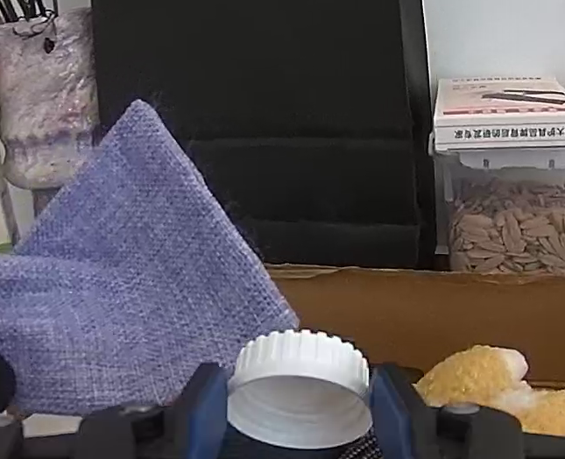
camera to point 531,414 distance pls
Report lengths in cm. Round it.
24 cm.

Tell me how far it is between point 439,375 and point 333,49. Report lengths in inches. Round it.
9 in.

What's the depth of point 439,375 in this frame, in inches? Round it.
11 in.

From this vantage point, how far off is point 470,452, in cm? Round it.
8 cm.

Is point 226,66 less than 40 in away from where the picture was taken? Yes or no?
Yes.

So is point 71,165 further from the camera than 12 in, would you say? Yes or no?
Yes.

